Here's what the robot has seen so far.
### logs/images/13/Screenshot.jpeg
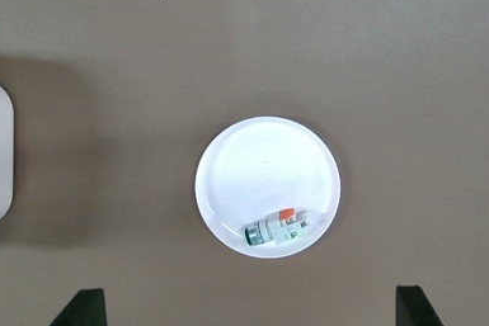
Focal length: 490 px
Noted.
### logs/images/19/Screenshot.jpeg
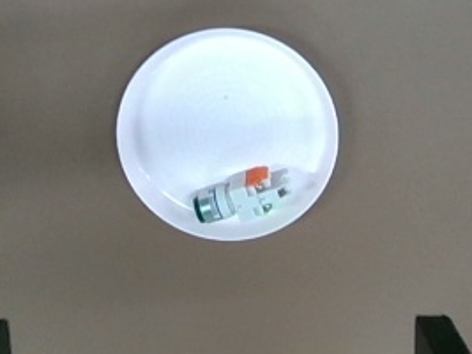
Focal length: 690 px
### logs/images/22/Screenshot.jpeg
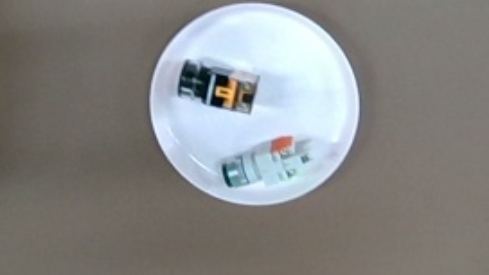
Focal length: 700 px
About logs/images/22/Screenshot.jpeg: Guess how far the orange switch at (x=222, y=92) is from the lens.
Its depth is about 59.2 centimeters.
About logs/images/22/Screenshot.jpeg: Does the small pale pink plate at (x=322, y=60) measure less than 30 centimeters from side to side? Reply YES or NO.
YES
